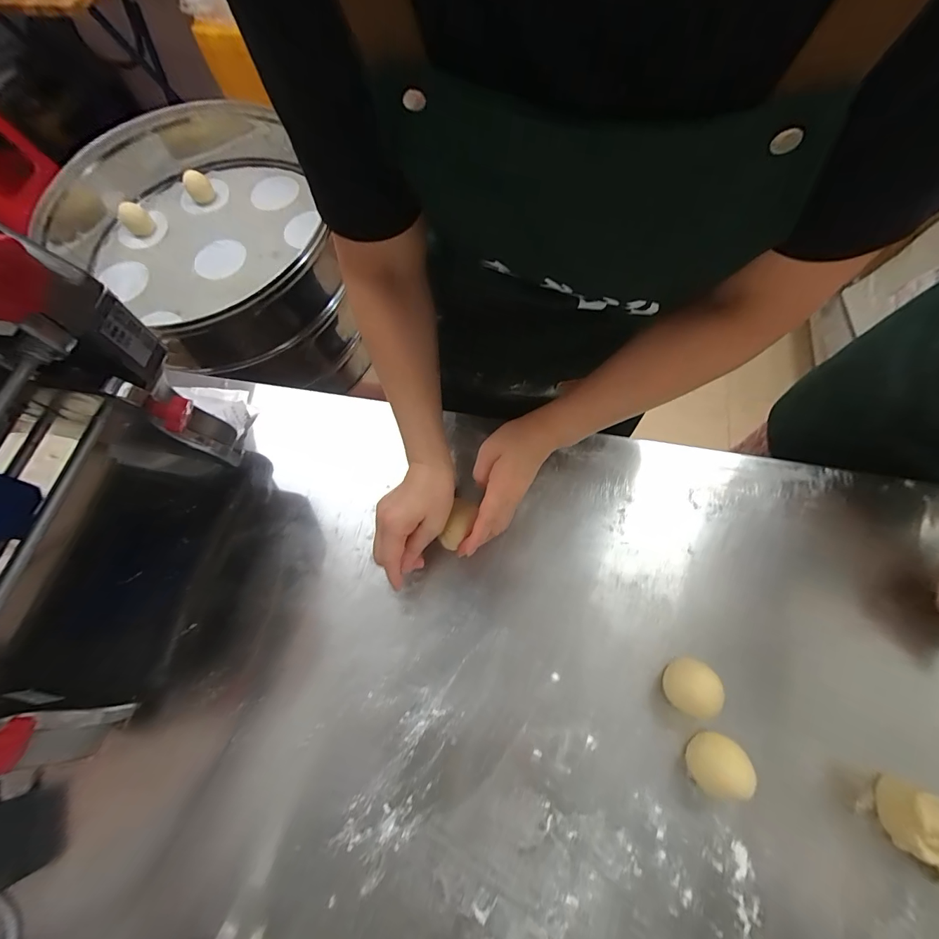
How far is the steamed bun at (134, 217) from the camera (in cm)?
77.5
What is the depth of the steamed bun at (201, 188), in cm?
79.1
